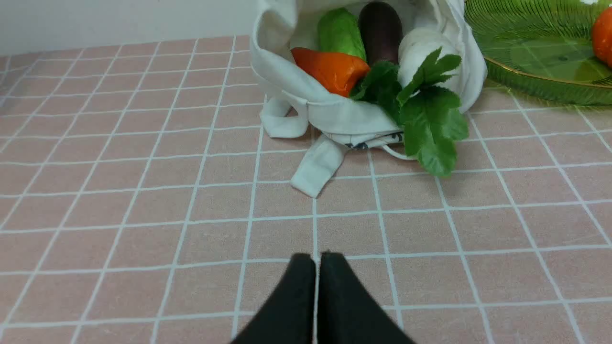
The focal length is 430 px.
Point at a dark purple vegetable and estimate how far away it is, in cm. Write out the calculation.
Position in the image: (379, 18)
Edge pixels: (361, 34), (402, 31)
Span in pixels = √((402 - 361)² + (34 - 31)²) = 41 px
Actual span ≈ 4.1 cm
Distance from the camera = focal length × actual span / span in pixels = 430 × 4.1 / 41 = 43.0 cm
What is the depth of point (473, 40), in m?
0.375
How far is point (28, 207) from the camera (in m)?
0.341
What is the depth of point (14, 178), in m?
0.370
